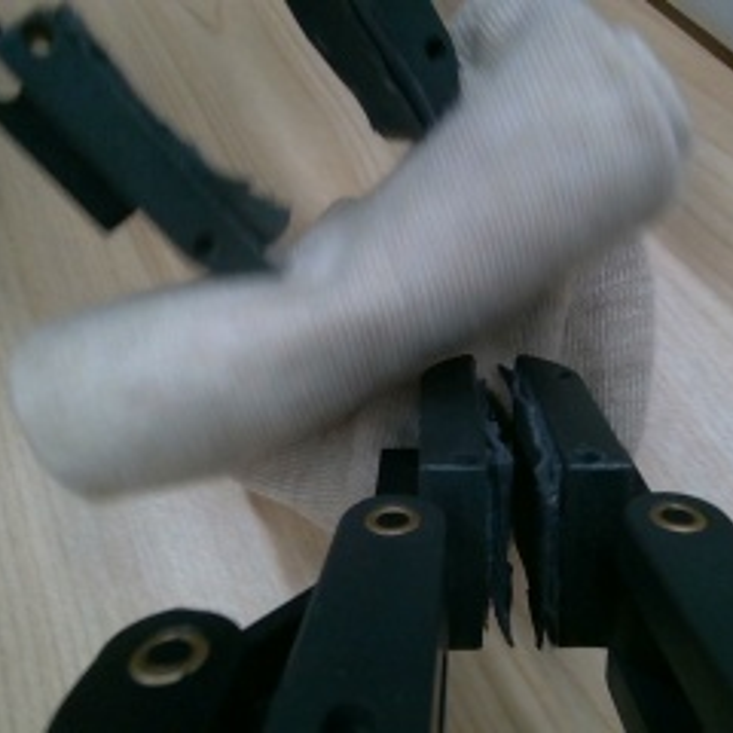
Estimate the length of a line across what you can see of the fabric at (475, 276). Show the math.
Physical size ≈ 6.7 cm
Opposite edges: (219, 472), (685, 117)
Size in the image = √((685 − 219)² + (472 − 117)²) = 586 px
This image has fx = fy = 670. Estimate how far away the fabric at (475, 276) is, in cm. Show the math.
Depth = focal length × physical size / size in the image = 670 × 6.7 / 586 = 7.7 cm
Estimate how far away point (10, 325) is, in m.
0.142
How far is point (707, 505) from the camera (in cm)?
6.3
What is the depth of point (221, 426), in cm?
7.7
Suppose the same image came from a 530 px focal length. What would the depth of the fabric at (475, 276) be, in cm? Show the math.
Depth = focal length × physical size / size in the image = 530 × 6.7 / 586 = 6.1 cm
